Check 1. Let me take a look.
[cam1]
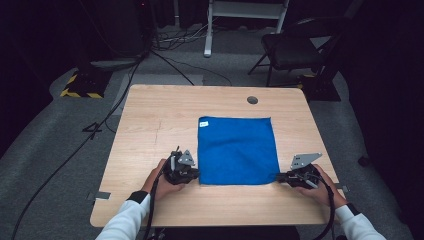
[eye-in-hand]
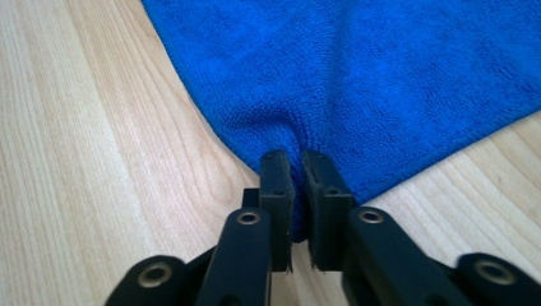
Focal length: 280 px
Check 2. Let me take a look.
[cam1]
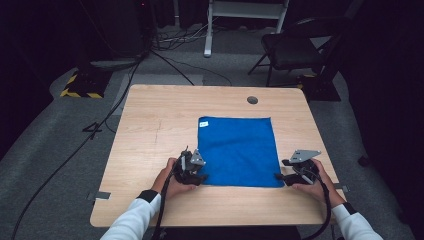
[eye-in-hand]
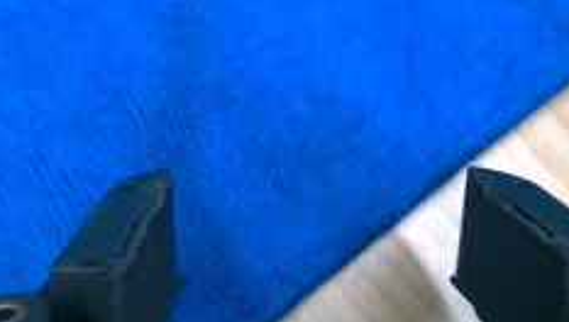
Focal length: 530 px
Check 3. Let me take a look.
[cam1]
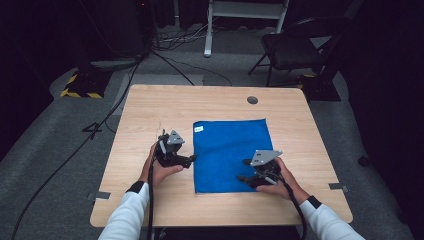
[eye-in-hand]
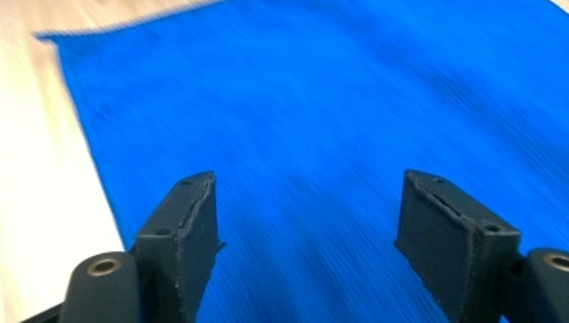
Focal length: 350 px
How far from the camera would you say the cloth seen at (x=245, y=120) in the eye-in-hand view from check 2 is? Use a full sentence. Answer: The cloth seen at (x=245, y=120) in the eye-in-hand view from check 2 is at a depth of 4.2 inches.
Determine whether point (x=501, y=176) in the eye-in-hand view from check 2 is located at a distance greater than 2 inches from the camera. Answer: Yes.
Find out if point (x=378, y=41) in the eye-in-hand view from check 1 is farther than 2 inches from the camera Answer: Yes.
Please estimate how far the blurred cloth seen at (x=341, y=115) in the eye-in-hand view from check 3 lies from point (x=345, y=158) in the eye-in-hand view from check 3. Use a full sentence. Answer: As the crow flies, the blurred cloth seen at (x=341, y=115) in the eye-in-hand view from check 3 to point (x=345, y=158) in the eye-in-hand view from check 3 is 1.0 inches.
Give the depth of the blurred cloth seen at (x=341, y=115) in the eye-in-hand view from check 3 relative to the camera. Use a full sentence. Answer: Relative to the camera, the blurred cloth seen at (x=341, y=115) in the eye-in-hand view from check 3 sits at a depth of 6.8 inches.
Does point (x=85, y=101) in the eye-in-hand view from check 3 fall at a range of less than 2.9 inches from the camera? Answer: No.
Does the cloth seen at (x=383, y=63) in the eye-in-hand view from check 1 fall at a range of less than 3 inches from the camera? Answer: No.
